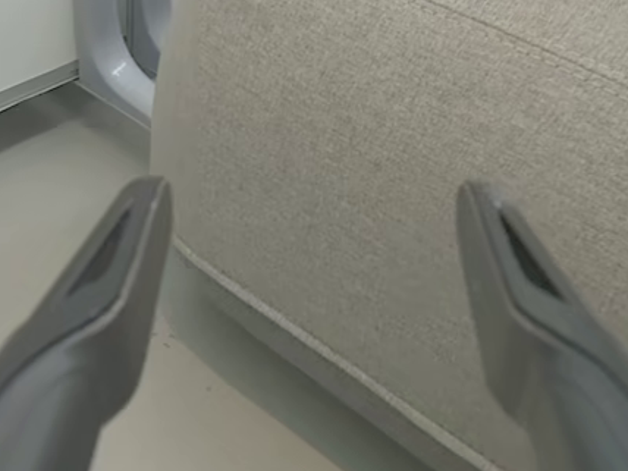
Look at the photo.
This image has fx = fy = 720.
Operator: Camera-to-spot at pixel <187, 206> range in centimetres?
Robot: 46.4
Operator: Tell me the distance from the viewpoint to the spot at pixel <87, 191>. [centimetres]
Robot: 70.4
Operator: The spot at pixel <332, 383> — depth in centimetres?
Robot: 47.4
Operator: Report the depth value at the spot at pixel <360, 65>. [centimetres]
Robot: 34.9
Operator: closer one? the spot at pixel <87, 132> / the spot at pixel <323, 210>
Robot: spot at pixel <323, 210>
